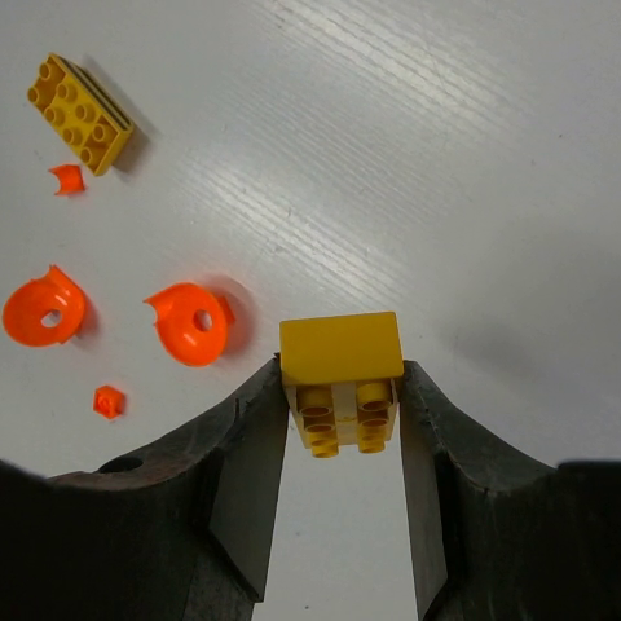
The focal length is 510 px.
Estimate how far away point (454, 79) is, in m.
0.22
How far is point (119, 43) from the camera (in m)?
0.28
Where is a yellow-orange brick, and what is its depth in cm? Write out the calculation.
Pixel: (80, 113)
Endpoints: (37, 70), (120, 153)
Apparent size = sqrt((120 - 37)^2 + (153 - 70)^2) = 117 px
True size ≈ 6.2 cm
Distance = focal length * true size / apparent size = 510 * 6.2 / 117 = 27.0 cm
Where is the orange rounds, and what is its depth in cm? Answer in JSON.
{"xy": [43, 311], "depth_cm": 32.7}
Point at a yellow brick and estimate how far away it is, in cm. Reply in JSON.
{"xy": [340, 369], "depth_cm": 13.0}
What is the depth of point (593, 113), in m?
0.20
